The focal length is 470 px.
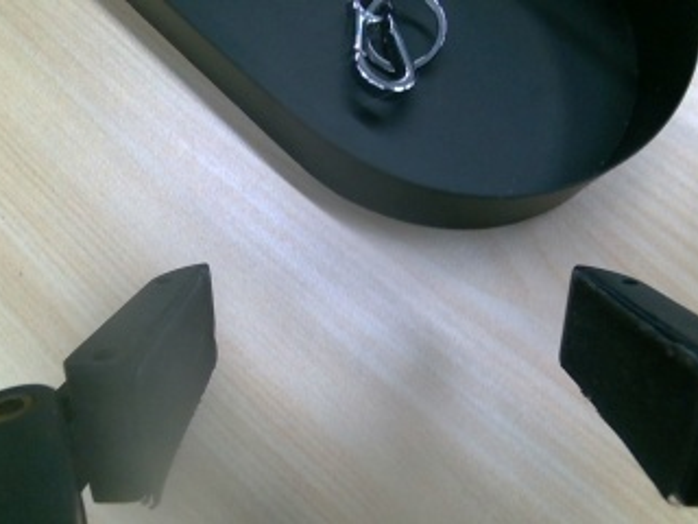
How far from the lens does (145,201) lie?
0.151 meters

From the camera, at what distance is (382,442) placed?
0.455 feet

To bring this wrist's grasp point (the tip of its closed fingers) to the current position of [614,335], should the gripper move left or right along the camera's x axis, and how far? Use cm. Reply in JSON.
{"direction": "right", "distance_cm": 3.7}

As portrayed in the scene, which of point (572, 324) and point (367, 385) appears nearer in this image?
point (572, 324)

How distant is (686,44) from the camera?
15.4 cm

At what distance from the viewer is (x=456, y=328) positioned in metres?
0.150

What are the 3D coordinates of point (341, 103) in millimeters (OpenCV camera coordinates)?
(-3, -55, 166)

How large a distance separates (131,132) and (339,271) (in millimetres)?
84

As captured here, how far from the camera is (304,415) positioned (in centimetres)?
13.9

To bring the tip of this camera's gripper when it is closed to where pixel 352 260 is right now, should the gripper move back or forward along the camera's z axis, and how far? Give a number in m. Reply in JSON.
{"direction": "forward", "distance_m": 0.040}

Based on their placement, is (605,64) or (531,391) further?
(605,64)

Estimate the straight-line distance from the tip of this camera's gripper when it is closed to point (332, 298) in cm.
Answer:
3.9

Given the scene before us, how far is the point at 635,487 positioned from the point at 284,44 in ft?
0.607

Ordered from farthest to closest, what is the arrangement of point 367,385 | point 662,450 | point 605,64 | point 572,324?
point 605,64, point 367,385, point 572,324, point 662,450

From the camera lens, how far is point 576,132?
0.562 ft

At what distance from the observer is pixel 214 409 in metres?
0.137

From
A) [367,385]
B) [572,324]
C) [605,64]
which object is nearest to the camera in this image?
[572,324]

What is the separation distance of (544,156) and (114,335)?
15.1 centimetres

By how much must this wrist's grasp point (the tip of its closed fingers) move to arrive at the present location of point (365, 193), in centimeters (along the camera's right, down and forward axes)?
(-0.3, -3.0, 3.4)

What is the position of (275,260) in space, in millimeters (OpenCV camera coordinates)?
(-23, 0, 150)

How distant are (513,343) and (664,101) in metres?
0.092

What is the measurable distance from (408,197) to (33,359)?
0.119 meters

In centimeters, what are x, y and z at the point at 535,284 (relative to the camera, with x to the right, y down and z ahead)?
(6.1, 0.8, 15.6)

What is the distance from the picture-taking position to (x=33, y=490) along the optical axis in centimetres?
4.9

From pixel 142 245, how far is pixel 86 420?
9.3 centimetres

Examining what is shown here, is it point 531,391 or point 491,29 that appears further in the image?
point 491,29

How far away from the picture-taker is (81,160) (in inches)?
6.02
